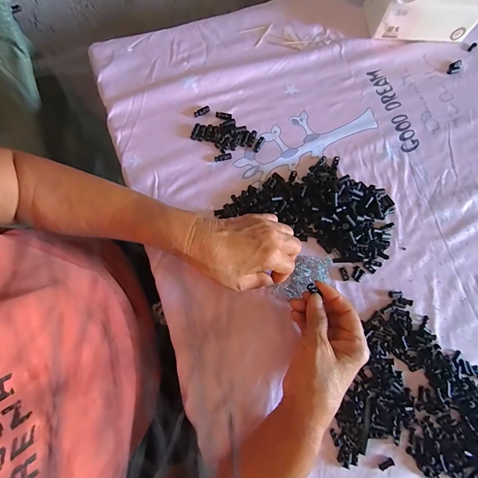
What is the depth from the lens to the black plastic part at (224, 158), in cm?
43.7
